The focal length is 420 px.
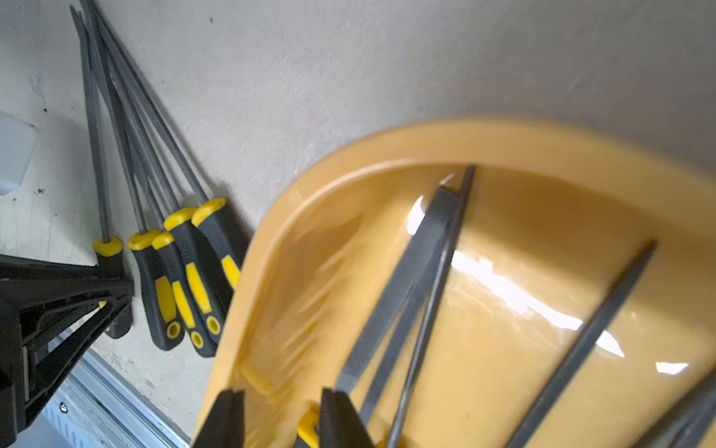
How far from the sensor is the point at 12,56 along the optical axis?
214 mm

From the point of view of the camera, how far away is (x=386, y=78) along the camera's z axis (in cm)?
13.1

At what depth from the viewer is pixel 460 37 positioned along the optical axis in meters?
0.119

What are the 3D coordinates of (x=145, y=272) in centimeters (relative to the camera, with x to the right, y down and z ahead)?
(-10.9, 2.3, 19.9)

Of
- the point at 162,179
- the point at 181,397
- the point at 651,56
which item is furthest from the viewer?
the point at 181,397

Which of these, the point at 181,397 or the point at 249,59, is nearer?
the point at 249,59

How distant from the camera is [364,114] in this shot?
0.138 m

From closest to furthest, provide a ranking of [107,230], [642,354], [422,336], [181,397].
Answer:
[642,354] < [422,336] < [107,230] < [181,397]

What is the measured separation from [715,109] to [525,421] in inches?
3.75

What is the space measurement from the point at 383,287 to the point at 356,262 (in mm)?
13

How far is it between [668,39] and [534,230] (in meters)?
0.051

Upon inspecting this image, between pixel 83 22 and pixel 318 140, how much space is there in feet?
0.458

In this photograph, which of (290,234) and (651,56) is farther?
(651,56)

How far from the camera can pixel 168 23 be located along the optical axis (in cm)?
15.8

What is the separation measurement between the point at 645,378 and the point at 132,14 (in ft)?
0.712

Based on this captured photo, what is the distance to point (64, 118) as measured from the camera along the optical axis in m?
0.211

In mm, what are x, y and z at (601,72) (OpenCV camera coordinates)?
(57, -35, 111)

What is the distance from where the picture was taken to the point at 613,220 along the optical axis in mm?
120

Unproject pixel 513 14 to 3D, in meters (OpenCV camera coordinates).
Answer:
(0.039, -0.051, 0.113)

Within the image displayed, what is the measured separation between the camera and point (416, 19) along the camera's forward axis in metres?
0.122

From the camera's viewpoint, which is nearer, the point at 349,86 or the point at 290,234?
the point at 290,234

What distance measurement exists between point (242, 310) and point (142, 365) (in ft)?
0.699

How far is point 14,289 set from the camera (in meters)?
0.161
